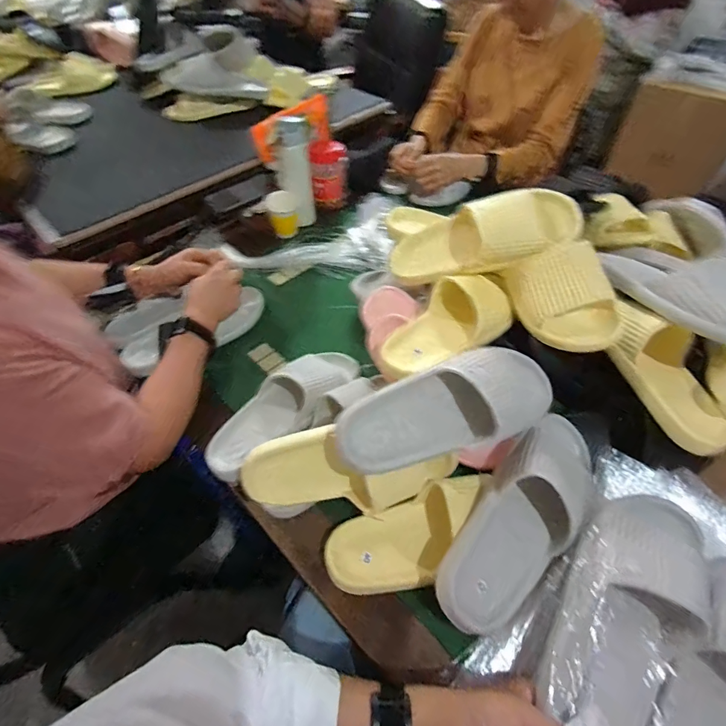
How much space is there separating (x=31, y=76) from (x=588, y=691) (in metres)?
1.808

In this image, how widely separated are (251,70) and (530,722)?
1347 millimetres

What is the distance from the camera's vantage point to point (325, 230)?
2.983ft

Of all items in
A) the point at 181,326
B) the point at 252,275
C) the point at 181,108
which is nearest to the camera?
the point at 181,326

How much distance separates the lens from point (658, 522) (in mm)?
452

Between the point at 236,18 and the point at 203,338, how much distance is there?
1.242m

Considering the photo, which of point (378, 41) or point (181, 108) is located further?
point (378, 41)

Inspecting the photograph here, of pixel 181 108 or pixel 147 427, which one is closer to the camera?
pixel 147 427

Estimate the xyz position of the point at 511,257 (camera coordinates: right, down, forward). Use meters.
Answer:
(0.196, -0.139, 0.546)

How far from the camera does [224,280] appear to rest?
68.1 centimetres

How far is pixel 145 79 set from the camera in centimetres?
106.9

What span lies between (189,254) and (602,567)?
0.748 meters

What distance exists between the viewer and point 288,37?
1.410 metres

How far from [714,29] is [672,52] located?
0.525ft

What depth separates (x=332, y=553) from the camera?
48.5 centimetres

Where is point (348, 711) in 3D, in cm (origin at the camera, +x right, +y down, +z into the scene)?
(-1.3, 31.4, 37.1)

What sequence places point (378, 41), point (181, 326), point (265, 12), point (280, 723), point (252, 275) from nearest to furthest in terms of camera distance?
point (280, 723)
point (181, 326)
point (252, 275)
point (265, 12)
point (378, 41)

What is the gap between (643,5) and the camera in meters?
1.633

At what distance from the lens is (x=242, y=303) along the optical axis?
2.519 ft

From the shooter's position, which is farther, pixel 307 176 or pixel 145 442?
pixel 307 176

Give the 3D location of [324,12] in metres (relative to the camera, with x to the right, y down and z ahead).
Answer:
(-0.141, -1.287, 1.512)

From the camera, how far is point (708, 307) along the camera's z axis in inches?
18.20

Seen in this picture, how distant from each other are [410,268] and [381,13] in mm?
1341
